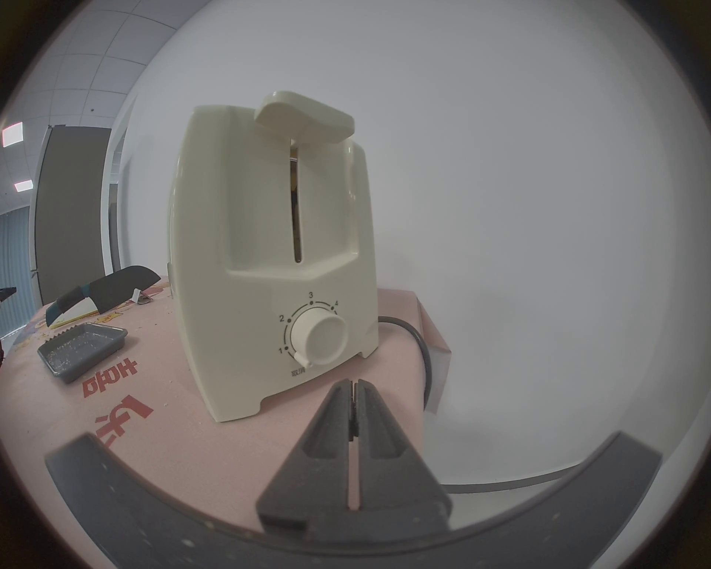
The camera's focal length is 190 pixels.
### Which one is more distant from the lens: the surface at (276,186) or the surface at (478,277)?
The surface at (478,277).

### Find out if the surface at (400,282) is farther than 0.2 meters from the camera
Yes.

### What depth would a depth sensor at the camera report for the dial at (316,337)? Roughly is fine.
0.09 meters.

